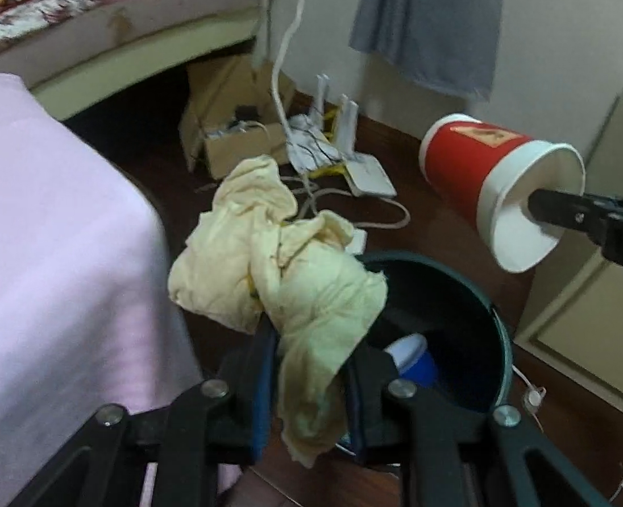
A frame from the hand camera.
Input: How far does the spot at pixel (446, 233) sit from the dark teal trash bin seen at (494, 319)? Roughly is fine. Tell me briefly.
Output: Best guess: 0.45 m.
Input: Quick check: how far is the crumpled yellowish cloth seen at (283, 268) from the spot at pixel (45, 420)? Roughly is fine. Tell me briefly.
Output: roughly 0.15 m
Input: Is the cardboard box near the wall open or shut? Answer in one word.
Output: Open
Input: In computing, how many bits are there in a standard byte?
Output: Eight bits
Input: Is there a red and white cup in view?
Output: Yes, there is a red and white cup on the right side of the view.
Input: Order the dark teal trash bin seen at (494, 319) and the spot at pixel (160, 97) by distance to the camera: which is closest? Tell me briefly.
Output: Looks like the dark teal trash bin seen at (494, 319).
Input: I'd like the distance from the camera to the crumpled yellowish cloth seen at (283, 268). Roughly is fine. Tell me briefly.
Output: Maybe 0.12 m.
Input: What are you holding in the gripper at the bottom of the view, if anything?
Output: I'm holding a crumpled pale yellow cloth between the jaws.
